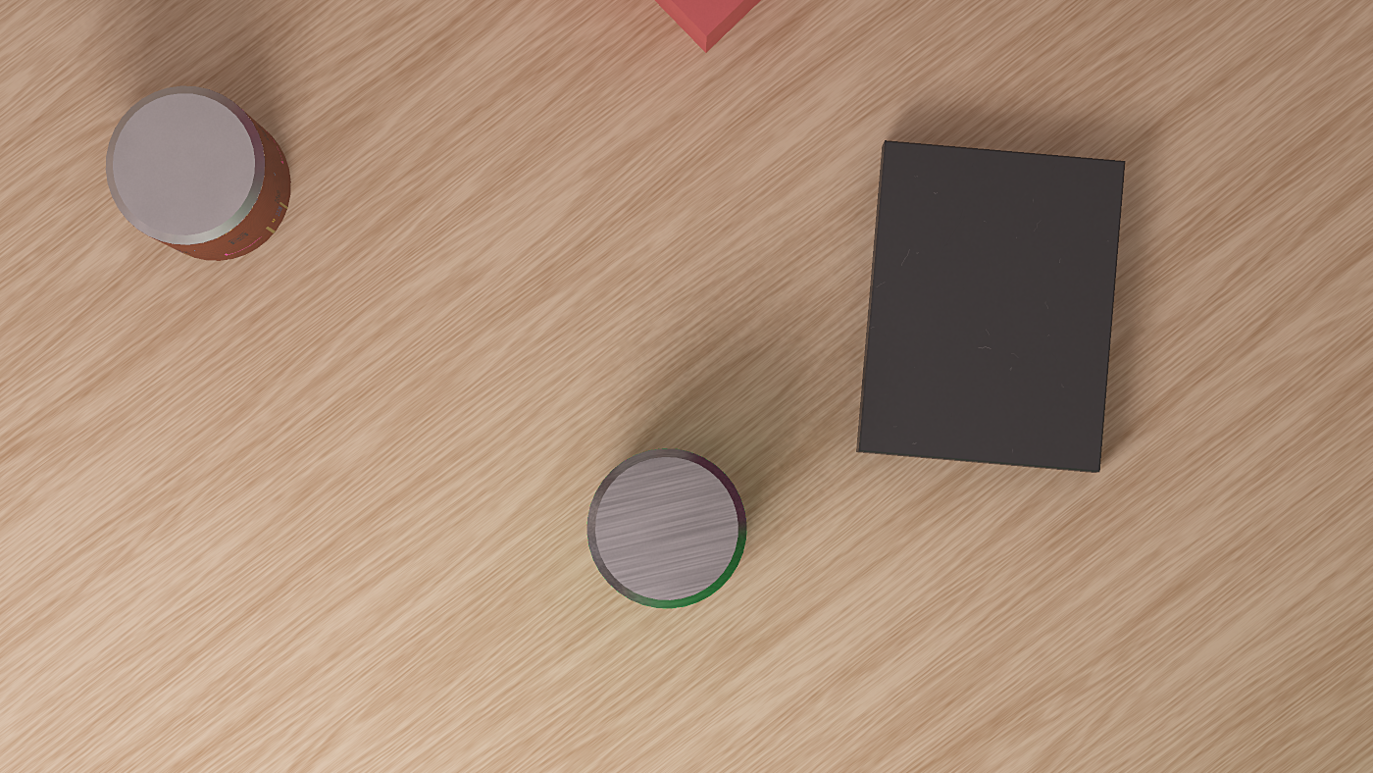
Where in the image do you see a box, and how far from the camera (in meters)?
(991, 306), 1.629 meters

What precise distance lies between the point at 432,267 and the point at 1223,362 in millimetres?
394

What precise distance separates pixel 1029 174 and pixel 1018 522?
17.2 cm

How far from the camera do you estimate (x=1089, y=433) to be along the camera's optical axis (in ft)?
5.34

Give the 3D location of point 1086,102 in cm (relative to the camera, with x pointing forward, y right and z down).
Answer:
(165.9, 19.8, -14.1)

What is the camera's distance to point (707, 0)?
160.1 cm

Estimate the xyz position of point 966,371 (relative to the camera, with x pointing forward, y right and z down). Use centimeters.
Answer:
(162.8, 13.6, -0.7)

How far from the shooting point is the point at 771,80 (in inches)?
65.34

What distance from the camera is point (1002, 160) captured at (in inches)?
64.24

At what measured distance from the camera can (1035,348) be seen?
162.8 cm

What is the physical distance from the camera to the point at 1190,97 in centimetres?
165.9

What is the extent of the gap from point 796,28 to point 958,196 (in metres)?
0.12

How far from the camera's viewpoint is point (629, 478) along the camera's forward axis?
5.062 ft

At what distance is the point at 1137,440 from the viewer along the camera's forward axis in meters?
1.65

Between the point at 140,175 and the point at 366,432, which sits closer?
the point at 140,175

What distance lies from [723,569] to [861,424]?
0.421 ft

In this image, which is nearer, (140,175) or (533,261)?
(140,175)
